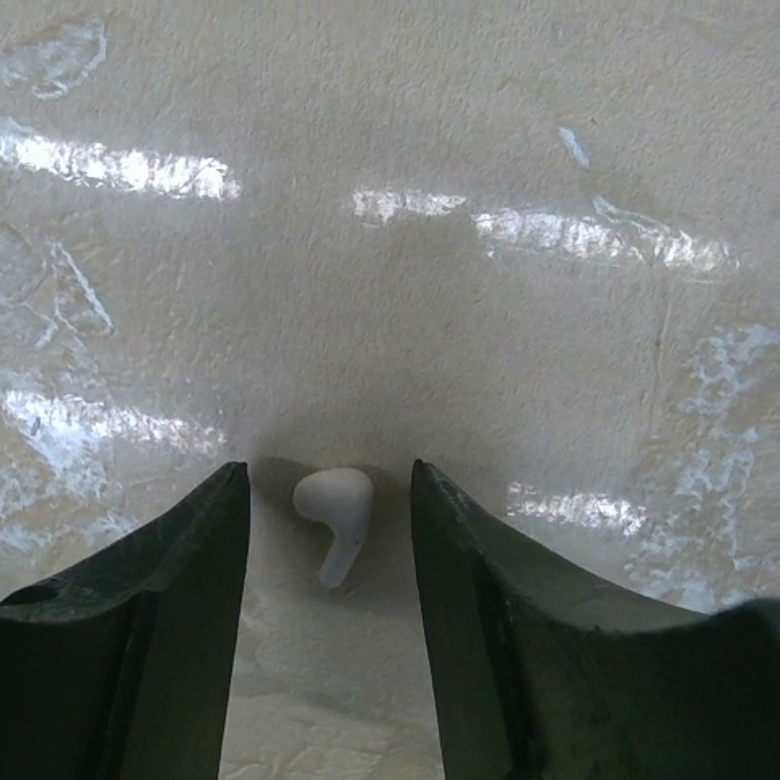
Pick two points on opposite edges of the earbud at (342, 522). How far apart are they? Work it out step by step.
Actual size ≈ 2.3 cm
Edges: (324, 469), (355, 558)
Size in pixels = √((355 - 324)² + (558 - 469)²) = 94 px
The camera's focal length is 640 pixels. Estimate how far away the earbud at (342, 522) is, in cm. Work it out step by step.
Depth = focal length × actual size / size in pixels = 640 × 2.3 / 94 = 15.7 cm
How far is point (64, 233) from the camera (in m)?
0.150
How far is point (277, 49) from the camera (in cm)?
13.7
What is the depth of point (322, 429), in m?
0.152
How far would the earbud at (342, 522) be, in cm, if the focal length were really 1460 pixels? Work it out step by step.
Depth = focal length × actual size / size in pixels = 1460 × 2.3 / 94 = 35.7 cm
